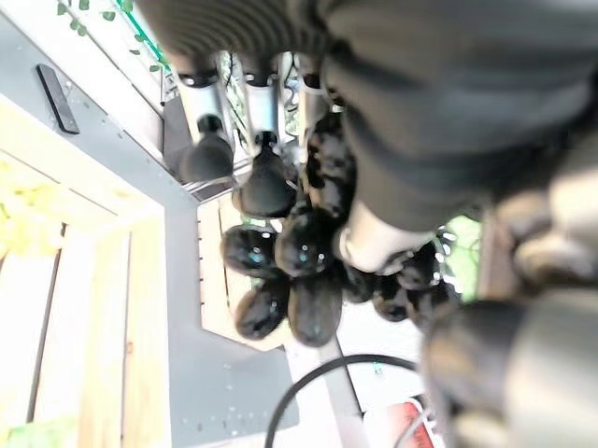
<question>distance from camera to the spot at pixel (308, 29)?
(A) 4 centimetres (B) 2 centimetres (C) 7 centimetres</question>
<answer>(C) 7 centimetres</answer>
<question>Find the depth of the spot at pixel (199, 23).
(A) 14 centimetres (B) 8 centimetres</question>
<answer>(B) 8 centimetres</answer>
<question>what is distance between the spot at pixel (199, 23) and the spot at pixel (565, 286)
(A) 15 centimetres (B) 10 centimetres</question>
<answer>(B) 10 centimetres</answer>
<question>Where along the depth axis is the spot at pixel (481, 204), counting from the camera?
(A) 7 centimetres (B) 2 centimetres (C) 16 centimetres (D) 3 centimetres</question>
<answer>(A) 7 centimetres</answer>
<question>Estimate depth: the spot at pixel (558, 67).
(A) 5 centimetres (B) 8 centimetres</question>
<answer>(A) 5 centimetres</answer>
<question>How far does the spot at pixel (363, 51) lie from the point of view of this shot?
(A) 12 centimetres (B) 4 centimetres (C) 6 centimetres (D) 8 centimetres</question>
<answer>(C) 6 centimetres</answer>
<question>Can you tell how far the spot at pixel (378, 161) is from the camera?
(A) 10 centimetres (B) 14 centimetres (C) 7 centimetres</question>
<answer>(C) 7 centimetres</answer>
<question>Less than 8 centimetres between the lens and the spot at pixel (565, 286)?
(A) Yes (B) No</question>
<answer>(A) Yes</answer>
